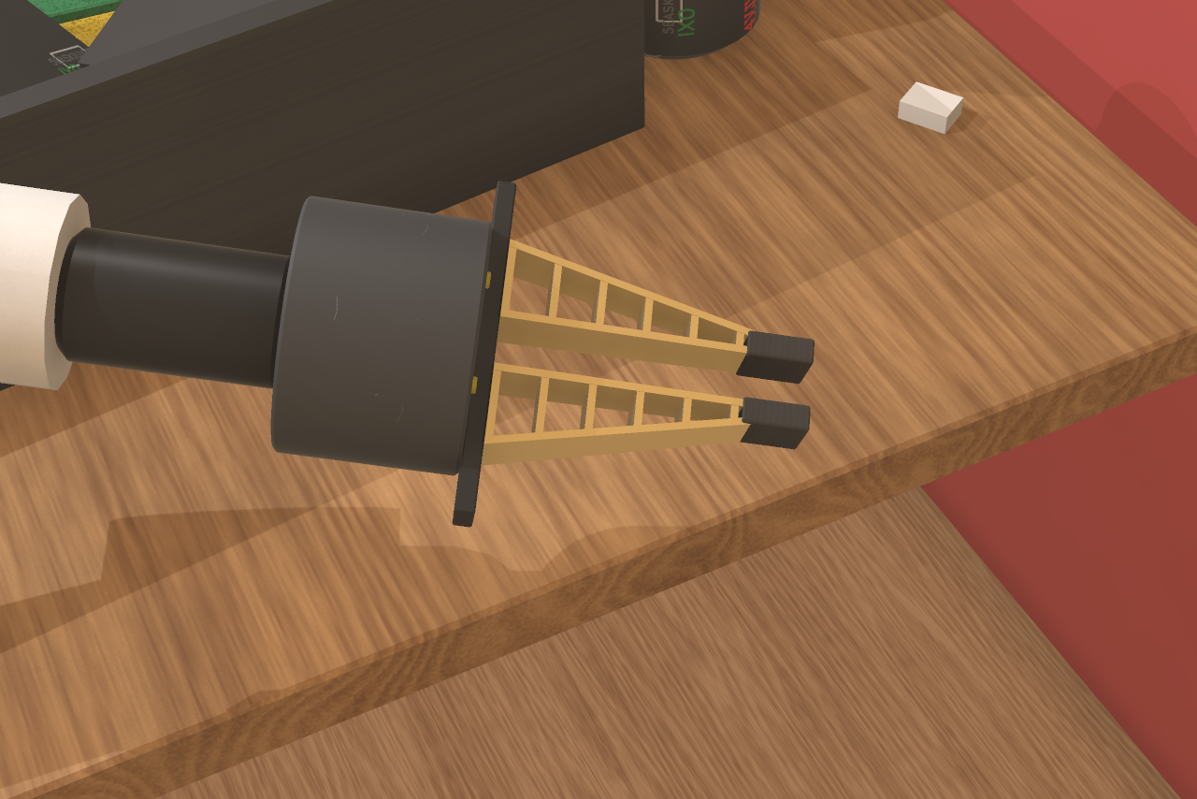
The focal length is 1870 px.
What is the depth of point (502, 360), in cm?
74.3
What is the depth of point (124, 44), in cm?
80.9
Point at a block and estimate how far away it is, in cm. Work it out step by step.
Position in the image: (930, 108)
Opposite edges: (901, 98), (957, 116)
Span in pixels = sqrt((957 - 901)^2 + (116 - 98)^2) = 59 px
True span: about 2.6 cm
Distance from the camera = focal length * true span / span in pixels = 1870 * 2.6 / 59 = 82.4 cm
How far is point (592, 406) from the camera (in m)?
0.557
